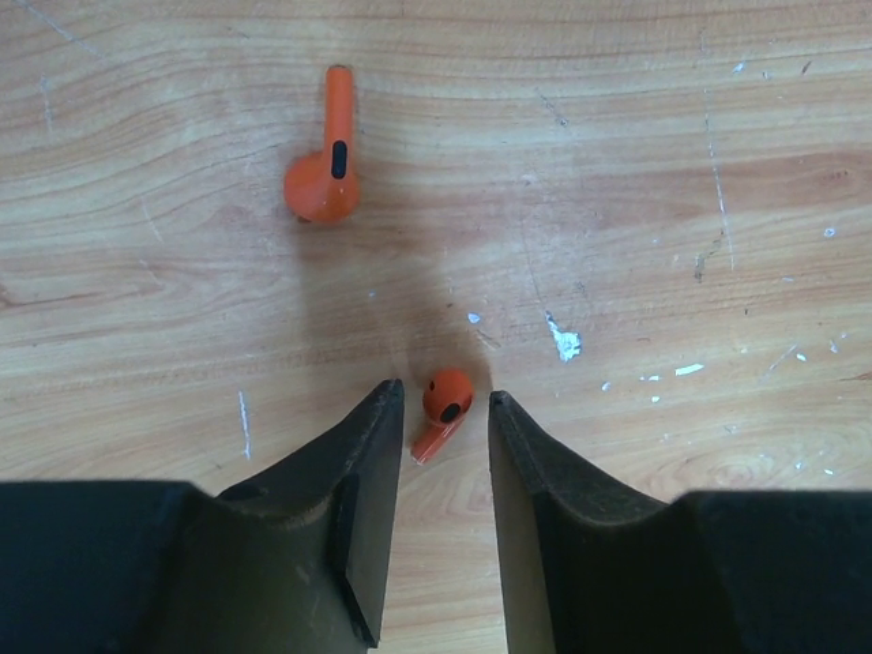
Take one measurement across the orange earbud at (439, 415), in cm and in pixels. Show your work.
True span ~ 1.1 cm
Endpoints: (424, 408), (458, 425)
Span in pixels = sqrt((458 - 424)**2 + (425 - 408)**2) = 38 px
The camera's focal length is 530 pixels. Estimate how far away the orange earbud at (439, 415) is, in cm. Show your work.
Depth = focal length * true span / span in pixels = 530 * 1.1 / 38 = 15.3 cm
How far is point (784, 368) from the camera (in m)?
0.167
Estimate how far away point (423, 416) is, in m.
0.155
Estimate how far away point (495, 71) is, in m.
0.120
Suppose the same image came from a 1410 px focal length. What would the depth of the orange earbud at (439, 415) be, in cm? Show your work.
Depth = focal length * true span / span in pixels = 1410 * 1.1 / 38 = 40.8 cm
